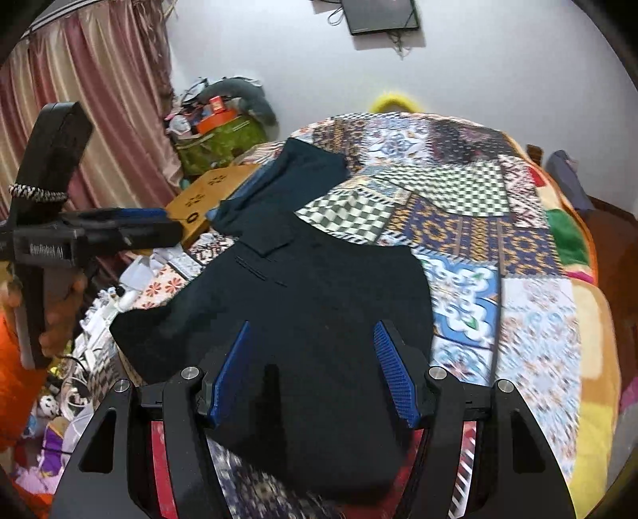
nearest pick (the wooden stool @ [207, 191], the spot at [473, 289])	spot at [473, 289]
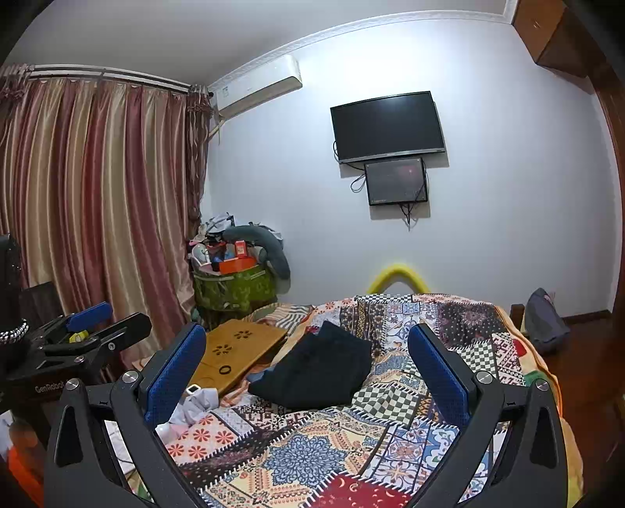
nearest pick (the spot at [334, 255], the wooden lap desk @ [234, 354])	wooden lap desk @ [234, 354]
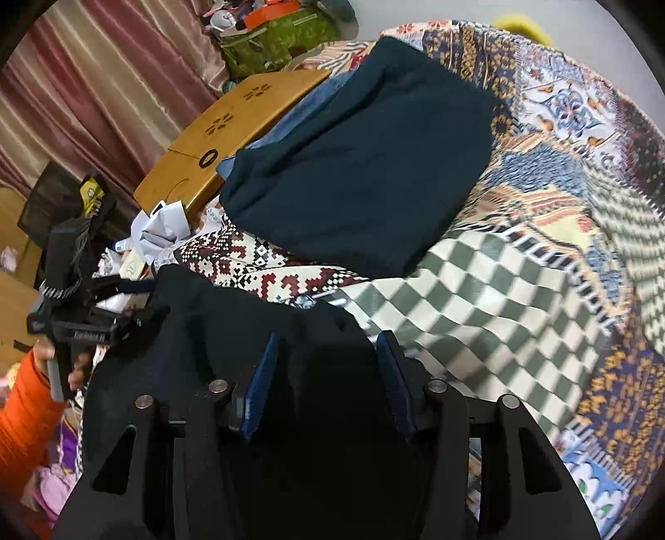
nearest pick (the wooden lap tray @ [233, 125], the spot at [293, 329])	spot at [293, 329]
